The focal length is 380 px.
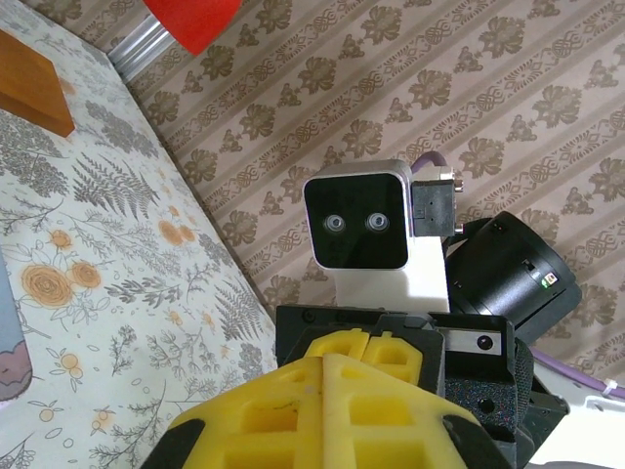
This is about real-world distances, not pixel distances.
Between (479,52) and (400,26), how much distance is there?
0.136 m

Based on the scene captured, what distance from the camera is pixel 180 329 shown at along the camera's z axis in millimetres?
407

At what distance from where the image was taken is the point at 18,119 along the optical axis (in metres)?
0.383

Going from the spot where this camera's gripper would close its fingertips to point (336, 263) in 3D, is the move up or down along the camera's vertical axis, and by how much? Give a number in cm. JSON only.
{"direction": "up", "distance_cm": 2.2}

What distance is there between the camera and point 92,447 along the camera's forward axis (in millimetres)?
253

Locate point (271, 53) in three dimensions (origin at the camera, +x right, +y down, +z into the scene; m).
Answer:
(-0.079, -0.329, 0.684)

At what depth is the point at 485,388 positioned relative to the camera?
5.67 inches

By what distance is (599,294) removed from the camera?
1.887 ft

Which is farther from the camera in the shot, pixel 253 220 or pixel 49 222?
pixel 253 220

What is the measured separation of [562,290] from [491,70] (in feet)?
1.700

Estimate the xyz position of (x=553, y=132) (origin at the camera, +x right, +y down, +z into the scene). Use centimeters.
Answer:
(37.2, -16.1, 59.0)

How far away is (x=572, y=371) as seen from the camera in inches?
11.46

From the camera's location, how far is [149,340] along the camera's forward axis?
1.176ft

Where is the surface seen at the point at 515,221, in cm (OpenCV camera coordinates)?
(12.1, -0.8, 23.1)

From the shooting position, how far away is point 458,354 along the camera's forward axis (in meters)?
0.155

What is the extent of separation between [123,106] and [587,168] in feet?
2.445

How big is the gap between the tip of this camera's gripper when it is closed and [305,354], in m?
0.041

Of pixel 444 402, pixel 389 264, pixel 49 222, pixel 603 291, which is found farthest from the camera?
pixel 603 291

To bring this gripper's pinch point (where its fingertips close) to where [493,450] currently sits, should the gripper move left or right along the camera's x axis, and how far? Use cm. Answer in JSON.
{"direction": "right", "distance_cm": 2.4}

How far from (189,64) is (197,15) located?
0.381m

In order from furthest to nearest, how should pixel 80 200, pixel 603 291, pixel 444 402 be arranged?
pixel 603 291 > pixel 80 200 > pixel 444 402

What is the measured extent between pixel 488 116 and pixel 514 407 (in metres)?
0.572

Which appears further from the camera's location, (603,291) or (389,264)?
(603,291)

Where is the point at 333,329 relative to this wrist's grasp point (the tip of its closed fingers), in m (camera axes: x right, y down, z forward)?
(0.005, 0.003, 0.056)

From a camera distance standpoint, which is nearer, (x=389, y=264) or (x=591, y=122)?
(x=389, y=264)

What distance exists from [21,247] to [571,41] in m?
0.761

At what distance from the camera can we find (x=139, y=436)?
288 mm
